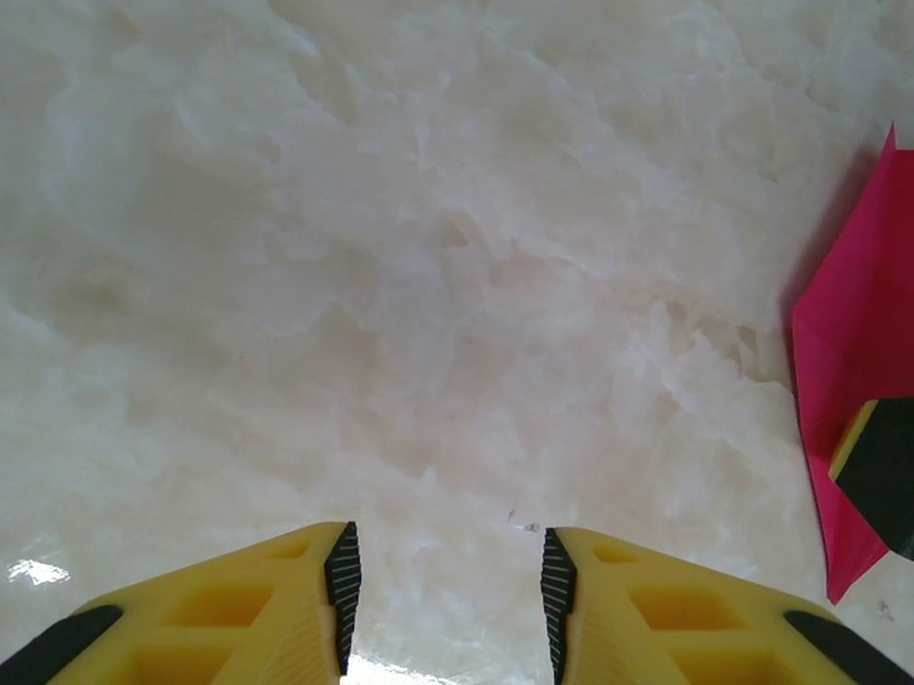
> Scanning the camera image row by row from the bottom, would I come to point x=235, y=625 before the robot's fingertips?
Yes.
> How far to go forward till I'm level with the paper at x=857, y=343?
155 mm.
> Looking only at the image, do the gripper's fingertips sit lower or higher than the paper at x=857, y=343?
Lower.
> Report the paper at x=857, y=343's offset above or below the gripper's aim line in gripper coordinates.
Down 35 mm.
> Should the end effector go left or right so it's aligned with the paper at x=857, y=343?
Right.
